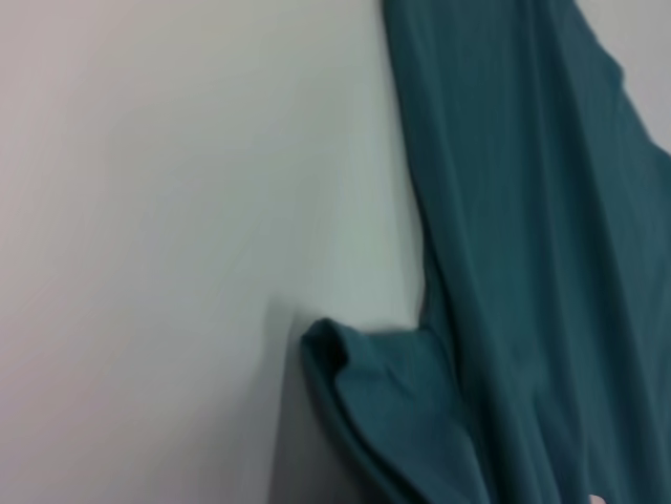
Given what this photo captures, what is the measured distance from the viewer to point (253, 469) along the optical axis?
0.192m

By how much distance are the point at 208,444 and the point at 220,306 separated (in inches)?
1.60

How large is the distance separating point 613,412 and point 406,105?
253 millimetres

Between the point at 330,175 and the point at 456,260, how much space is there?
0.271 feet

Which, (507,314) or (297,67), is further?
(507,314)

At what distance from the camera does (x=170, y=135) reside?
0.642 ft

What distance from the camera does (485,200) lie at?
0.355 metres

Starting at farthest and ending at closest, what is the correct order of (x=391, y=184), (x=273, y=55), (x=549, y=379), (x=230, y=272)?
(x=549, y=379) → (x=391, y=184) → (x=273, y=55) → (x=230, y=272)

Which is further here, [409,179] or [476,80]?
[476,80]

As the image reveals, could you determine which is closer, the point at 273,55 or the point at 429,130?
the point at 273,55

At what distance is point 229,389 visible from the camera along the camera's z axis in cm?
19.2

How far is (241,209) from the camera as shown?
0.212 m

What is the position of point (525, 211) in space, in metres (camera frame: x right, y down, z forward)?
(0.121, -0.027, 0.393)

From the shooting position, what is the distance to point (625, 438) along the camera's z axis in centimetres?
41.7

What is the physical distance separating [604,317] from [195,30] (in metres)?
0.340

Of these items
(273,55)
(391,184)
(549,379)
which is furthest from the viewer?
(549,379)

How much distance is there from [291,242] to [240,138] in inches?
1.58

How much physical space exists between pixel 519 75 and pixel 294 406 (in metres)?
0.319

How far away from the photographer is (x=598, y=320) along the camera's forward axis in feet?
1.420

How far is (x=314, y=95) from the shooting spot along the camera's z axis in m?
0.259

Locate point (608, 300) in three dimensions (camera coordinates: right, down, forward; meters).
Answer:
(0.190, 0.030, 0.437)

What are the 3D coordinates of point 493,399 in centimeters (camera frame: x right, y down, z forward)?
(7.5, 6.5, 29.0)

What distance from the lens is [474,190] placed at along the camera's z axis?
34.5 cm
